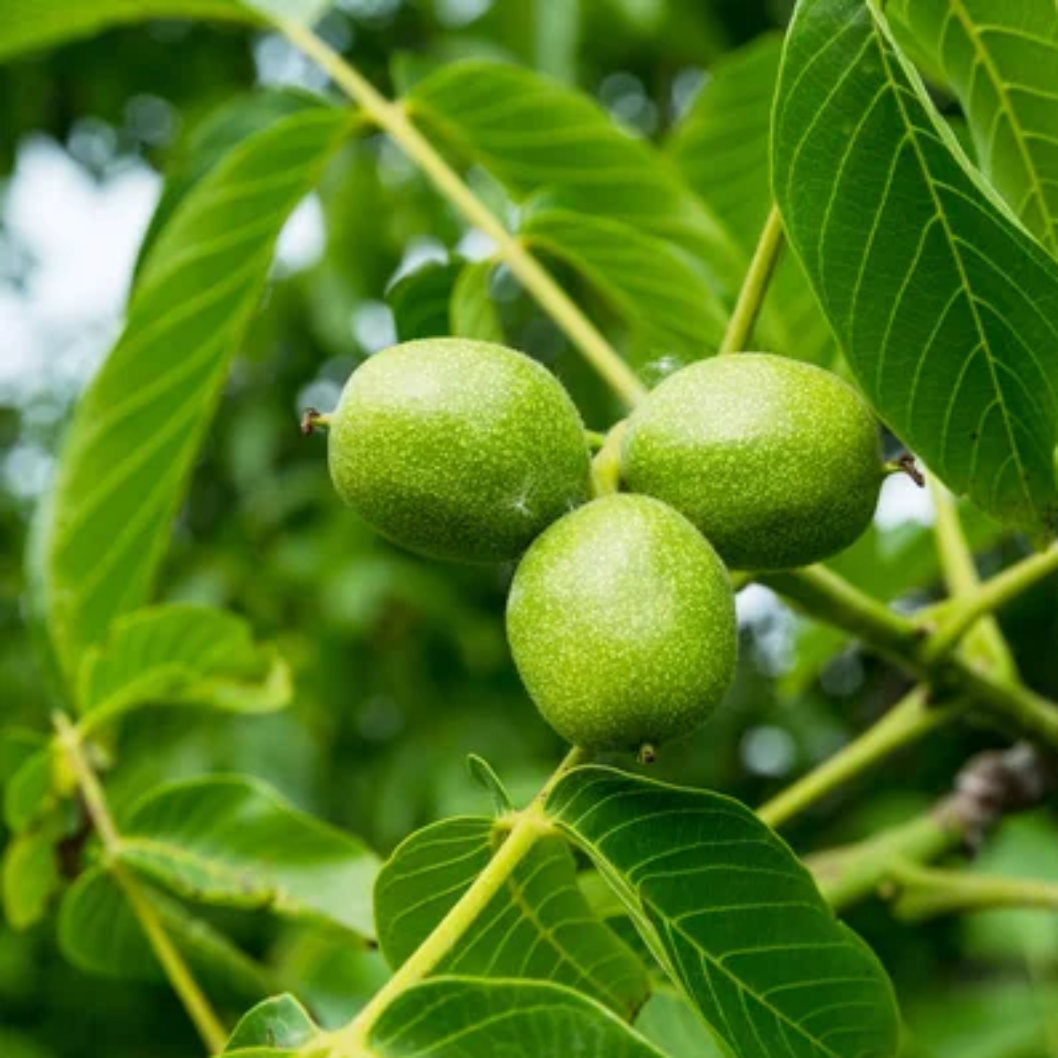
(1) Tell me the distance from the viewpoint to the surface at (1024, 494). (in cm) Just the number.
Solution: 45.9
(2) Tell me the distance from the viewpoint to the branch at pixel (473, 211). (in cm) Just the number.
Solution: 58.5
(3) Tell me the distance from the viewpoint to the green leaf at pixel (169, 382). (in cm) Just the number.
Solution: 59.6
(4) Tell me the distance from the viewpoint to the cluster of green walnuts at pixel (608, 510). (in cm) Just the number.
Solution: 44.4
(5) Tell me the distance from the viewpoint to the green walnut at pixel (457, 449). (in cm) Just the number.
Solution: 44.5
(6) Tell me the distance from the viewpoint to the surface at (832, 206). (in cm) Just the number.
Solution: 43.0
